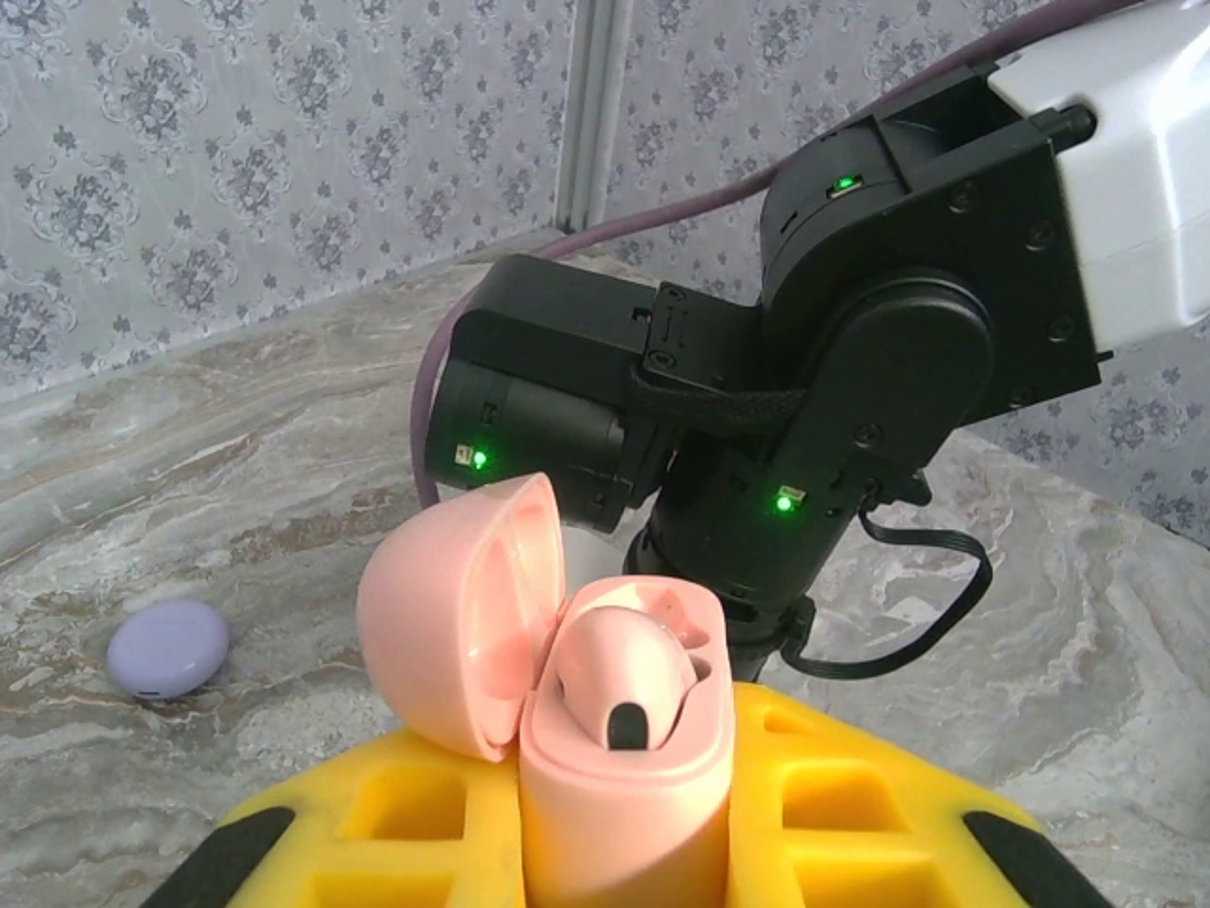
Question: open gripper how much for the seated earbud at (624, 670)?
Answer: 0.5in

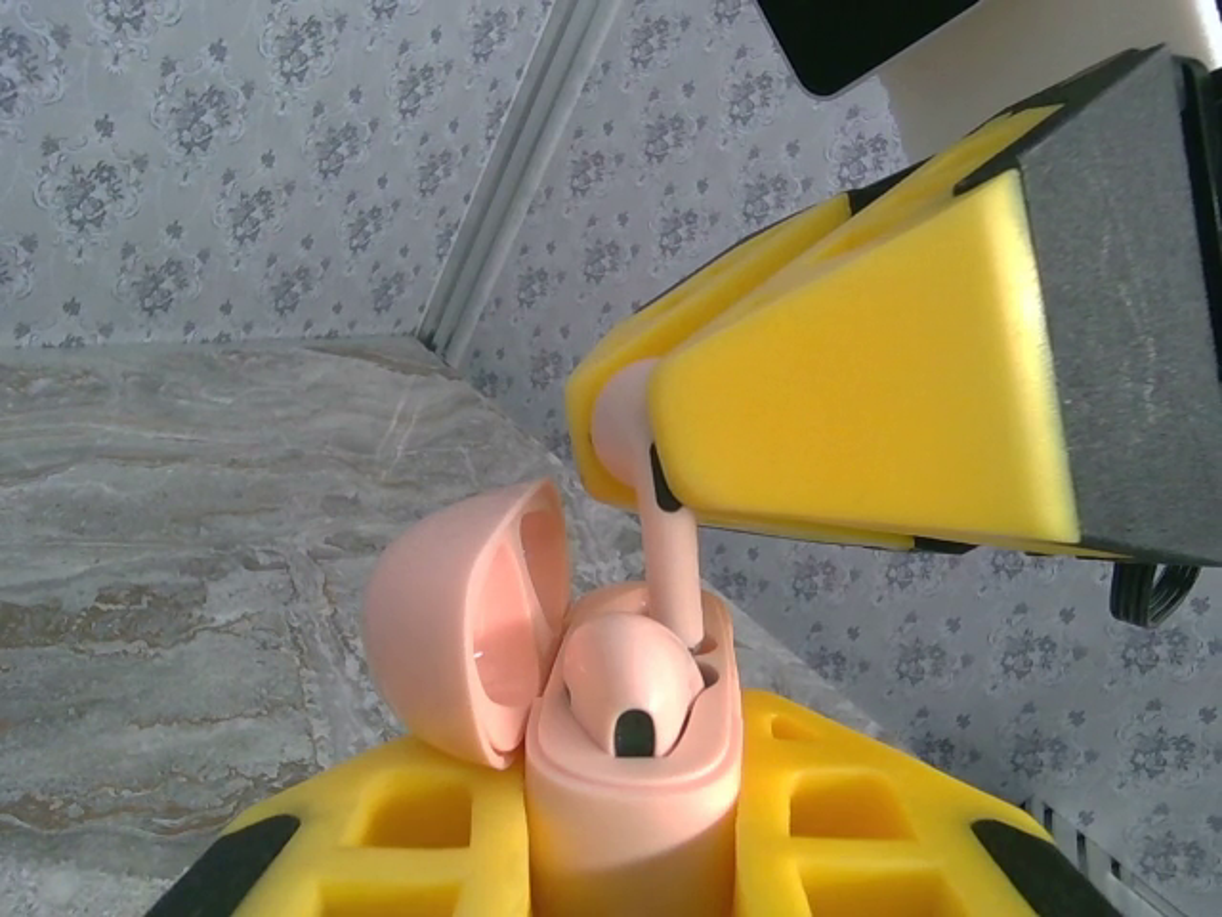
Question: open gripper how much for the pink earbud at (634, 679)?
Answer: 0.5in

